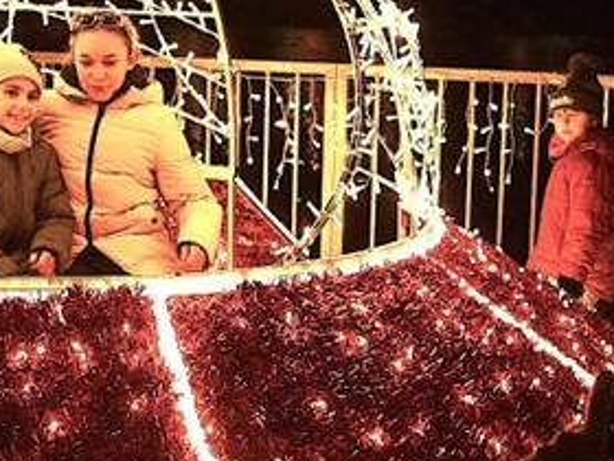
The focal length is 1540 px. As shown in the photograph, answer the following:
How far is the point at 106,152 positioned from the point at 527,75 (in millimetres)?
3212

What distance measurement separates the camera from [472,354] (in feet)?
12.8

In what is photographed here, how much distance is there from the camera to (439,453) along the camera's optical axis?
359 centimetres

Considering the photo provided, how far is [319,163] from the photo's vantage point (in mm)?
11964

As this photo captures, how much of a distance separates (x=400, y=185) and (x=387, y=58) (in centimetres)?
45

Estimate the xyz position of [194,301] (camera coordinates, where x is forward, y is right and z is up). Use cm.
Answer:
(363, -27, -17)

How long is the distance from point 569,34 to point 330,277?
79.7ft

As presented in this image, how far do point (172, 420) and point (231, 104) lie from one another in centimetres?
128

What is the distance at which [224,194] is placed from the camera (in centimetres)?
619

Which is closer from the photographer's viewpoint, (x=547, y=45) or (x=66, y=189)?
(x=66, y=189)

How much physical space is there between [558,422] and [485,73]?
13.9ft

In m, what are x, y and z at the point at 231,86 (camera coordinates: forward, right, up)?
(4.28, -0.21, 0.40)

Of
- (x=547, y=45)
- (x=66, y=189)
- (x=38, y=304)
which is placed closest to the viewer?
(x=38, y=304)

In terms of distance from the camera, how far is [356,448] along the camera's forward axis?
11.4ft

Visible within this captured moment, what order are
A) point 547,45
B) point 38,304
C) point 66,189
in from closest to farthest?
1. point 38,304
2. point 66,189
3. point 547,45

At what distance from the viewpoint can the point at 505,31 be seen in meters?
27.8

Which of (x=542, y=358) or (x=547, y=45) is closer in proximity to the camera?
(x=542, y=358)

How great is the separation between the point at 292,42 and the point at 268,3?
10434mm

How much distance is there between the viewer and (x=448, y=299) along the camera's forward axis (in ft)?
13.5

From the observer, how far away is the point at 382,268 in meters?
4.07

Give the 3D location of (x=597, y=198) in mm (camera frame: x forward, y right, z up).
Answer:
(5855, 1093, 120)

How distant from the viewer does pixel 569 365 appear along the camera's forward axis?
4156 millimetres

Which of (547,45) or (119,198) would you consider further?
(547,45)
